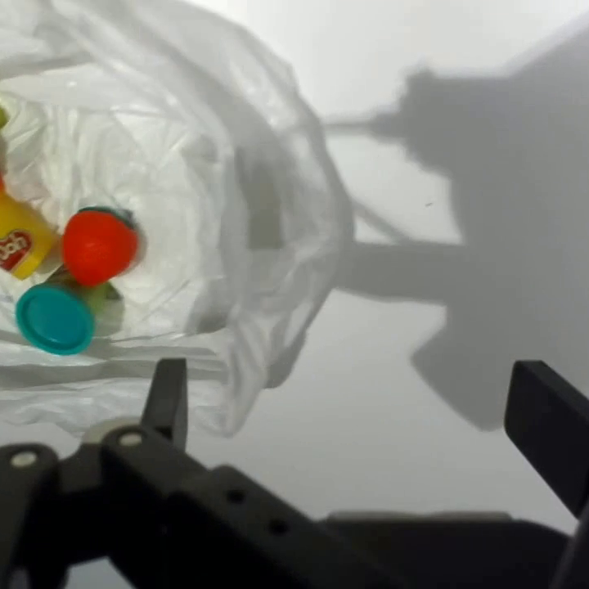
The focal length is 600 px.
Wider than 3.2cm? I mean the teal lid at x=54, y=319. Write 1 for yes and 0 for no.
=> 1
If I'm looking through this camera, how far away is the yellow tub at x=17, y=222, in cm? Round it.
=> 37cm
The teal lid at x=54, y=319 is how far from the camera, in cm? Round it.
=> 38cm
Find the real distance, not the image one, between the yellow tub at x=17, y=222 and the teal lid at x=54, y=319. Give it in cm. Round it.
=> 6cm
